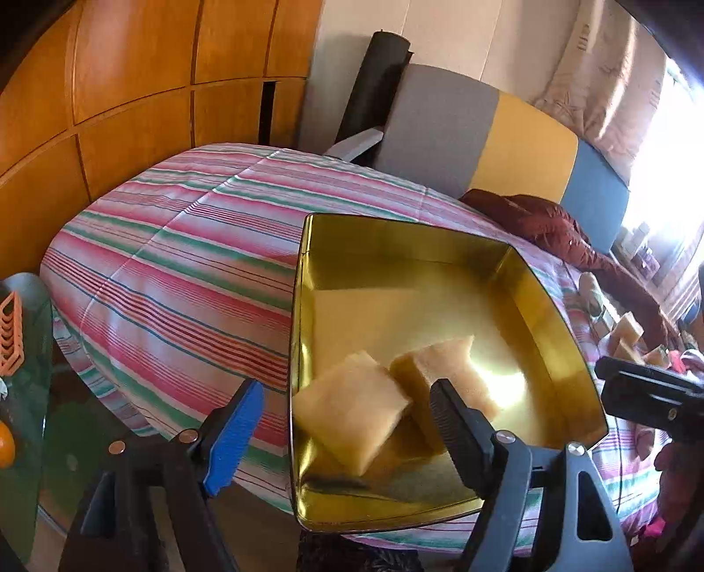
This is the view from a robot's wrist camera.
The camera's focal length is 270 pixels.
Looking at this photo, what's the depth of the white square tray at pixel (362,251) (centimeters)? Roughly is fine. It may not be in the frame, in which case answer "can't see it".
can't see it
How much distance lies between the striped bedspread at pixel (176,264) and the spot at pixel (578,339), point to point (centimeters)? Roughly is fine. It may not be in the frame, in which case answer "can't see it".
56 centimeters
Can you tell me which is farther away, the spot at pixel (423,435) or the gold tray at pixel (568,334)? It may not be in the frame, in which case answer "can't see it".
the gold tray at pixel (568,334)
